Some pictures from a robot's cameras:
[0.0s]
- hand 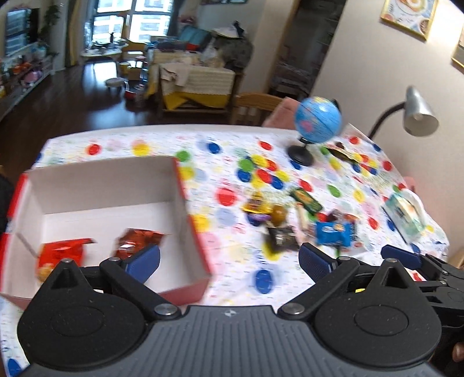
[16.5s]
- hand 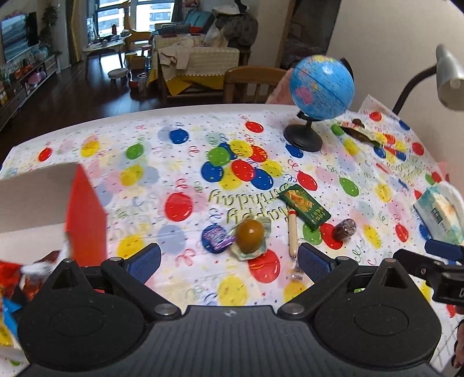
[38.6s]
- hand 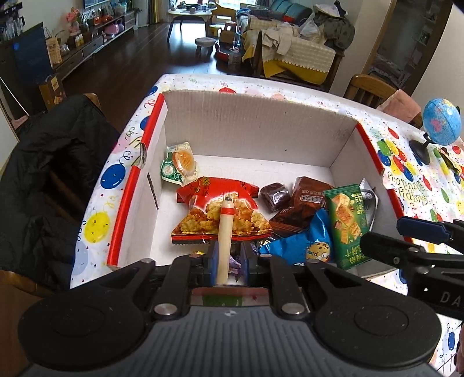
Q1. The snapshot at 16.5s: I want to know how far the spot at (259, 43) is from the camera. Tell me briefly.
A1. I'd estimate 67.3 inches.

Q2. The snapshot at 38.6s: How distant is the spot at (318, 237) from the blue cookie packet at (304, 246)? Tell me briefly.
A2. About 0.7 inches, straight-line.

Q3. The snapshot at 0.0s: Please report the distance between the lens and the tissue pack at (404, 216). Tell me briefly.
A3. Roughly 20.1 inches.

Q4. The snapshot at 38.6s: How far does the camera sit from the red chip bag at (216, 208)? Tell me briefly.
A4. It's about 8.2 inches away.

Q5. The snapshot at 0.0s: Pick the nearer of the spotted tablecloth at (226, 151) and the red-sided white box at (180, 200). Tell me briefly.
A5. The red-sided white box is closest.

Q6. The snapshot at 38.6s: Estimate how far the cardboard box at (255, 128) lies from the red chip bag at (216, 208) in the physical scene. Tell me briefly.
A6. approx 5.6 inches

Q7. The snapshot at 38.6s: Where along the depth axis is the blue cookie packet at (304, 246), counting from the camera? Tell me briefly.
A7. 7.9 inches or so.

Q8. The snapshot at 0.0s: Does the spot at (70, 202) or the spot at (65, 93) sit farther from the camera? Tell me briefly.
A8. My answer is the spot at (65, 93).

